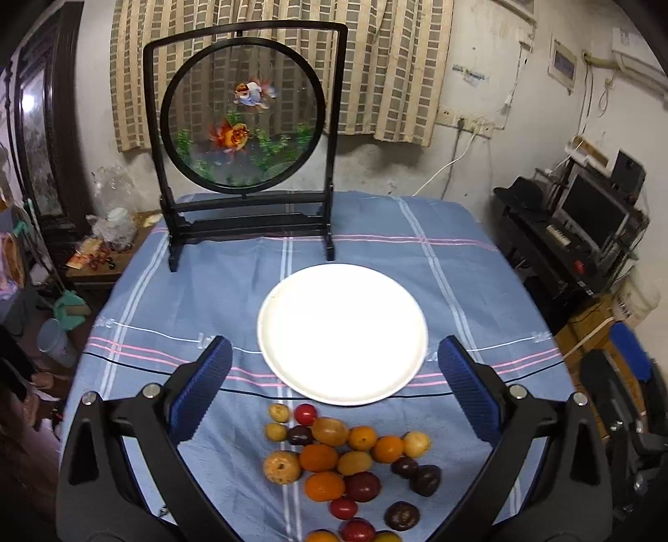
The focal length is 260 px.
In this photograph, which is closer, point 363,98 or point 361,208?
point 361,208

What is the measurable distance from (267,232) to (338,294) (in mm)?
220

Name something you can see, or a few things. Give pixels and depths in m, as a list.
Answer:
- blue checked tablecloth (480, 267): 0.525 m
- white plate (267, 329): 0.366 m
- fruits (346, 462): 0.230 m
- black-framed round goldfish screen (242, 112): 0.366 m

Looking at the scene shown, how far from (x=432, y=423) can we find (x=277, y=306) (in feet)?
0.982

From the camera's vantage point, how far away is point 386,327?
405 millimetres

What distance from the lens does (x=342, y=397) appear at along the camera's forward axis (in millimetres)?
305

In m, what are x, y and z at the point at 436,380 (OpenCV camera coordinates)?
(0.156, 0.177, 0.341)

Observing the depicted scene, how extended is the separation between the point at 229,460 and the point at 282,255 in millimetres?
398

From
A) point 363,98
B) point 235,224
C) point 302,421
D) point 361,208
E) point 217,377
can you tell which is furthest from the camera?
point 363,98

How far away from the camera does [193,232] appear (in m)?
0.506

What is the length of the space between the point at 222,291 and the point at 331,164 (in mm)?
314

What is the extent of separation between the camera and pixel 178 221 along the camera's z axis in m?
0.486

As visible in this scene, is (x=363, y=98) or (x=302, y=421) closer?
(x=302, y=421)

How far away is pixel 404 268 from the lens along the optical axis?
0.510m

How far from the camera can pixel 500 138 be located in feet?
3.339

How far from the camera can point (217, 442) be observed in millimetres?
245

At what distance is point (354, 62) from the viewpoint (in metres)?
0.729

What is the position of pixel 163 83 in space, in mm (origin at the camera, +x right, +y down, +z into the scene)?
(-693, -740, 670)
